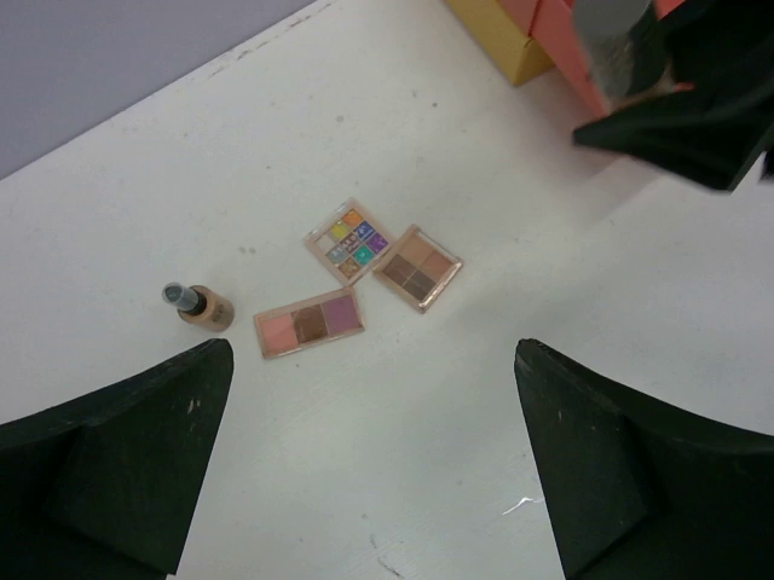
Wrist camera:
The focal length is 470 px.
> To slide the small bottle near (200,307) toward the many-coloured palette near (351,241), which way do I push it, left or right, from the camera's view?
Right
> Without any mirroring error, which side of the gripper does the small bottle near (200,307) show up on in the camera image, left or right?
Left
